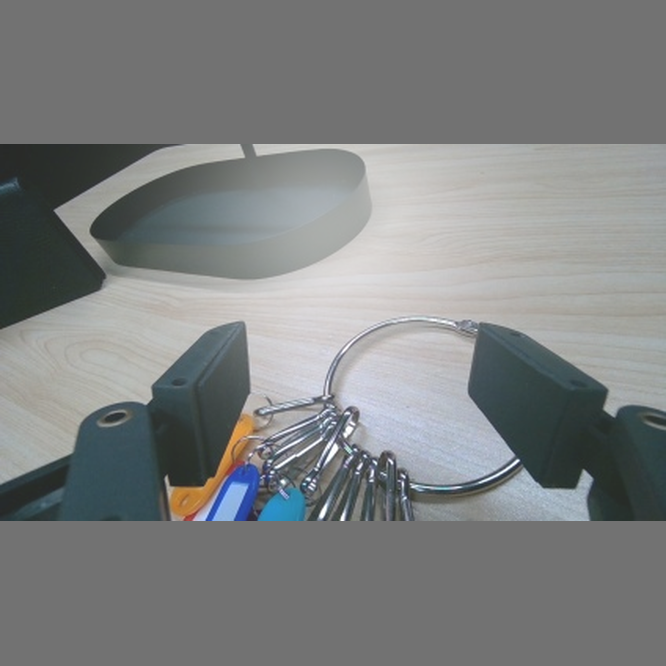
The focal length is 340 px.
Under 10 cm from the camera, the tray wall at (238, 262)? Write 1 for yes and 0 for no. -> 0
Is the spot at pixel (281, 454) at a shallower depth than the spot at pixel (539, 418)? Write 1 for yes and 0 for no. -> 0
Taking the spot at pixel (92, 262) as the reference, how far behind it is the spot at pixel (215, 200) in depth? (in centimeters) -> About 7.7 cm further away.
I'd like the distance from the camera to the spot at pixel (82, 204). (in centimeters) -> I'd say 51.4 cm.
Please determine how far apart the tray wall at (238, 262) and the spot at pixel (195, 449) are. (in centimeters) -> I get 18.8 cm.
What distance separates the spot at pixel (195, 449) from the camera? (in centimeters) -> Maybe 6.9 cm.
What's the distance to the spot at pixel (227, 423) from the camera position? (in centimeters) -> That's 8.3 cm.
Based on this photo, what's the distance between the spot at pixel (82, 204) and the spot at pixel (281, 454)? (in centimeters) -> ~57.7 cm
